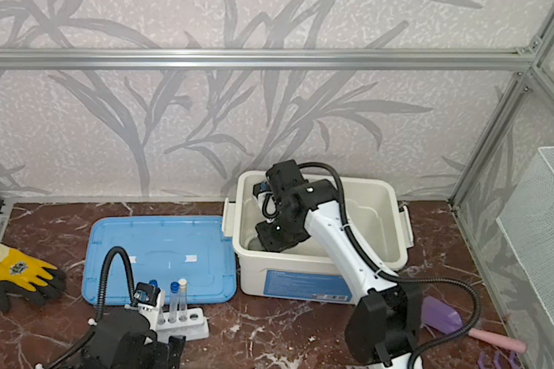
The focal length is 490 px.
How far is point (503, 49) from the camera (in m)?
0.976
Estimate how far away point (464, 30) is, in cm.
95.8
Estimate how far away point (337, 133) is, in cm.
115.1
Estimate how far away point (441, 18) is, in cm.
93.7
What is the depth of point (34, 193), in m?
1.274
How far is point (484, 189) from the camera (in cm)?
119.1
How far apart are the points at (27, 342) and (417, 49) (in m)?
0.994
